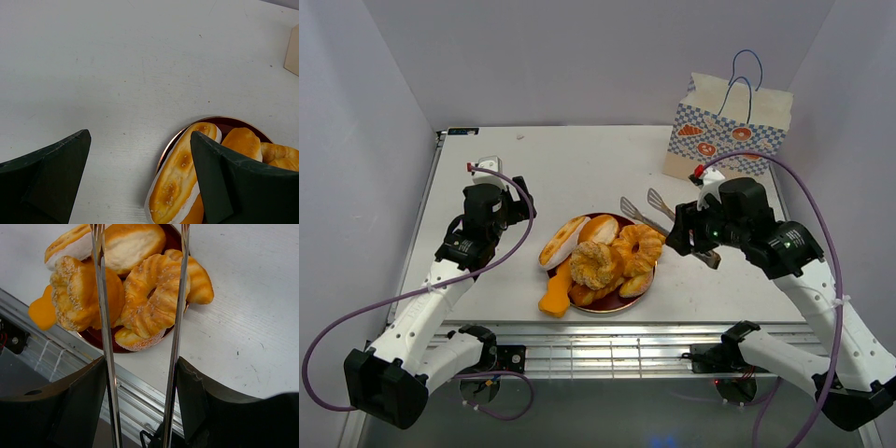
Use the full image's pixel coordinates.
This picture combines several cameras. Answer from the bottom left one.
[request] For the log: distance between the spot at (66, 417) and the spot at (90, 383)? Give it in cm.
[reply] 2.9 centimeters
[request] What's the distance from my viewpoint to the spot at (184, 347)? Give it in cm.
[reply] 38.2 centimeters
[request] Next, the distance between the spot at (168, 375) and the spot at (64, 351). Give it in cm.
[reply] 27.1 centimeters
